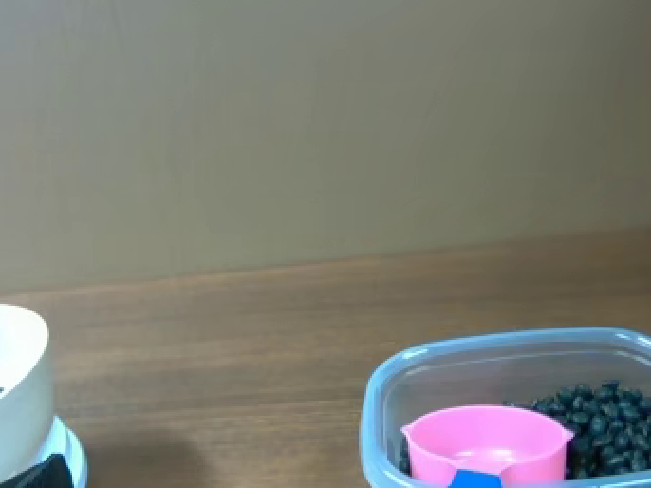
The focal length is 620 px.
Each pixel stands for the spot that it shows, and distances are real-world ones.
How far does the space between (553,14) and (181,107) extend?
0.35 meters

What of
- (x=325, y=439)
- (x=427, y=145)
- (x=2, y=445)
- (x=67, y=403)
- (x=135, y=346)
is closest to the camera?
(x=2, y=445)

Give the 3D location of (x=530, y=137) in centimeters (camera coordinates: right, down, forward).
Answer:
(19.7, -10.1, 57.9)

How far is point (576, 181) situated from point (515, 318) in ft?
0.62

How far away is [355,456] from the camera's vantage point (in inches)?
14.45

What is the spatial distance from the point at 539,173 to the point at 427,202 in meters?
0.11

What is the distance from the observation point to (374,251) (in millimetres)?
636

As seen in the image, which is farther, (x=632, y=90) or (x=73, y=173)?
(x=73, y=173)

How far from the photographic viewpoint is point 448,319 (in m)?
0.50

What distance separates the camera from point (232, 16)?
558 mm

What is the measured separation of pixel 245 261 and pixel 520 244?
0.928ft

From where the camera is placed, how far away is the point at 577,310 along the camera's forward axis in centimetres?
48.0

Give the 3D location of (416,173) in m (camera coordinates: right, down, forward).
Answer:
(0.090, -0.068, 0.601)

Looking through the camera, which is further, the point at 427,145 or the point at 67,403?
the point at 427,145

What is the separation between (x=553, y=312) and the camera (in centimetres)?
48.2

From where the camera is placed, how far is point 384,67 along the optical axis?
56.4cm

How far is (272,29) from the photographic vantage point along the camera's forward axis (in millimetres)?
560

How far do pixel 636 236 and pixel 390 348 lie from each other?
0.30 metres

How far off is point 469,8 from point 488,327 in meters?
0.28

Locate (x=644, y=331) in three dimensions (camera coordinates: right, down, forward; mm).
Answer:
(239, 65, 440)

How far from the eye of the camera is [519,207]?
60.7 centimetres

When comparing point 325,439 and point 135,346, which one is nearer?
point 325,439

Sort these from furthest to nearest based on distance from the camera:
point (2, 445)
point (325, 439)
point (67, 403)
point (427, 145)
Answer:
point (427, 145) > point (67, 403) > point (325, 439) > point (2, 445)
